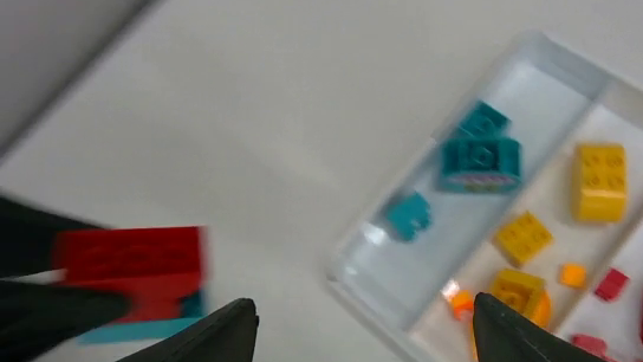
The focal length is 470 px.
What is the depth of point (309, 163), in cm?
42.7
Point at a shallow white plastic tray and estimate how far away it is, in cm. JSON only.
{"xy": [560, 101], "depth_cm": 39.8}
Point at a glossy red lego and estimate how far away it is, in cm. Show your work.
Location: (148, 265)
Edges: (127, 230), (130, 321)
Span in the image = sqrt((130 - 127)^2 + (321 - 230)^2) = 91 px
Physical span: about 4.6 cm
Depth = focal length * physical span / span in the image = 470 * 4.6 / 91 = 23.8 cm
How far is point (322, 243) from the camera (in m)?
0.41
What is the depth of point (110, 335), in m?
0.23
